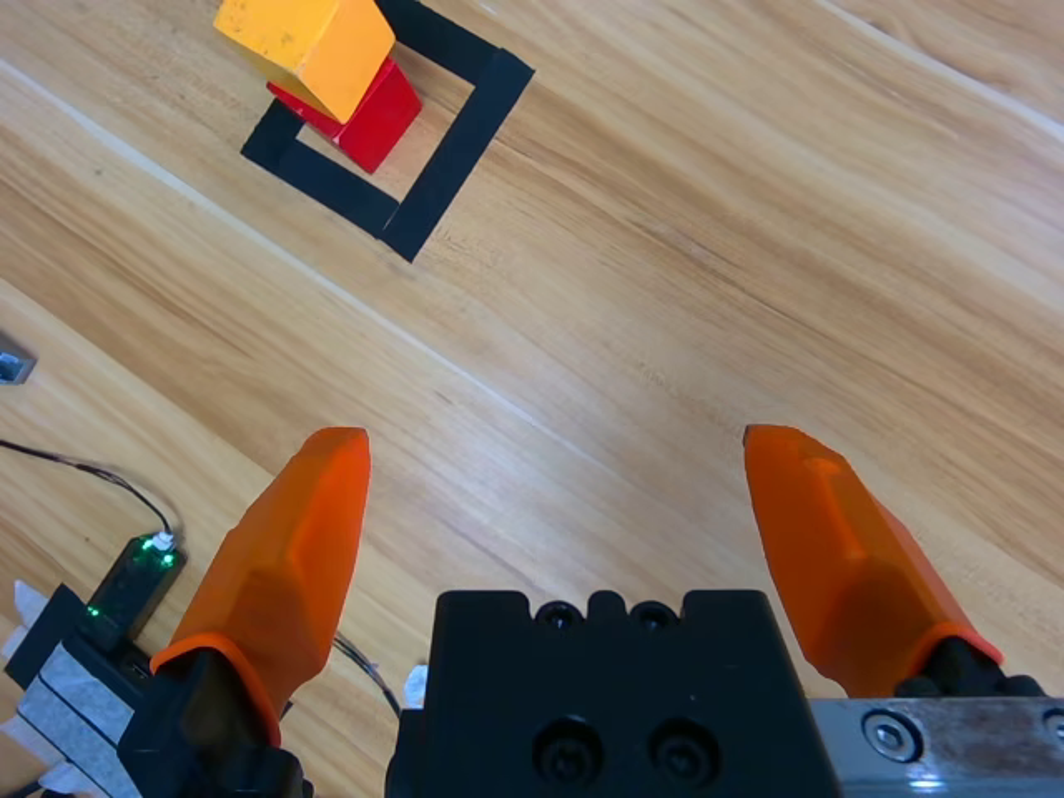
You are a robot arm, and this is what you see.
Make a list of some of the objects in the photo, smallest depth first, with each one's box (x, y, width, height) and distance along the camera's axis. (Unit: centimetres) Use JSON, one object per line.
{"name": "yellow block", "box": [214, 0, 182, 121], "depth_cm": 22.7}
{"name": "red block", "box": [268, 58, 154, 115], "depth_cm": 27.2}
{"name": "black tape square", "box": [241, 0, 293, 261], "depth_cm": 29.2}
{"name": "small metal bracket", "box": [0, 331, 37, 55], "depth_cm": 31.6}

